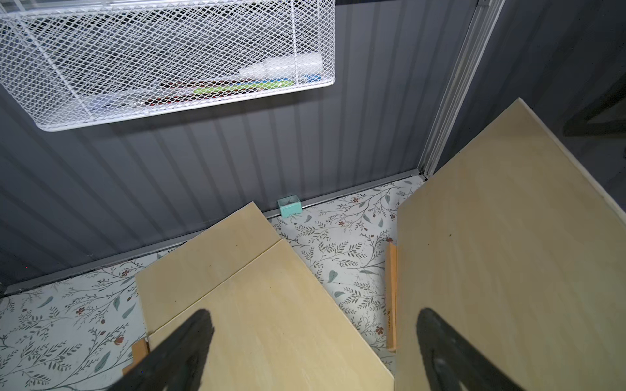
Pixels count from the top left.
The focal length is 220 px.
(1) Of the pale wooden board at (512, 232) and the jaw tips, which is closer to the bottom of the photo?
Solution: The jaw tips
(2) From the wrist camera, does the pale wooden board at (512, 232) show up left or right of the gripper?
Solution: Right
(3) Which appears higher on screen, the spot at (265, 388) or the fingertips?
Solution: The fingertips
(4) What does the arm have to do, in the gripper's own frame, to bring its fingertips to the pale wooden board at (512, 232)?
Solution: Right: 235 mm, then down: 65 mm, then forward: 149 mm
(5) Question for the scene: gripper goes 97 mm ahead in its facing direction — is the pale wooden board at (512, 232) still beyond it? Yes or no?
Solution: Yes
